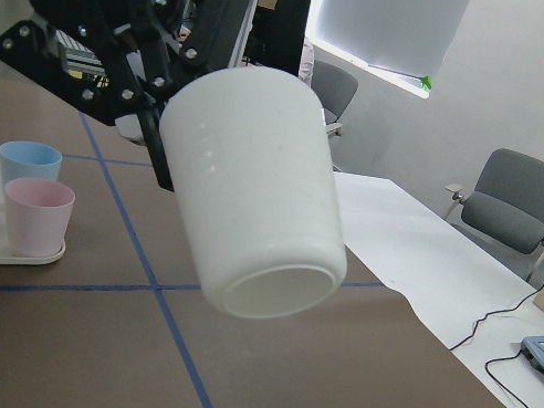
So that the arms' paths don't cross, which object should the right-hand arm in the image handle, the white IKEA cup @ (x=243, y=136) or the pink cup @ (x=48, y=213)?
(A) the white IKEA cup
(B) the pink cup
A

Right or left: which direction should I push the pale blue IKEA cup @ (x=22, y=158) to close its gap with the photo's centre line?
(A) right
(B) left
A

With two side-by-side cameras at this spot, which would have the smaller pixel offset between views: the white IKEA cup @ (x=243, y=136) or the pink cup @ (x=48, y=213)?
(A) the white IKEA cup
(B) the pink cup
B

If the camera's view of one object were obstructed by the other after lining them up, which would be doing the obstructing, the white IKEA cup @ (x=243, y=136) or the pale blue IKEA cup @ (x=22, y=158)?
(A) the pale blue IKEA cup
(B) the white IKEA cup
B

In a horizontally flipped copy of this photo, is the pale blue IKEA cup @ (x=22, y=158) to the right or left of the white IKEA cup @ (x=243, y=136)?
(A) left
(B) right
B

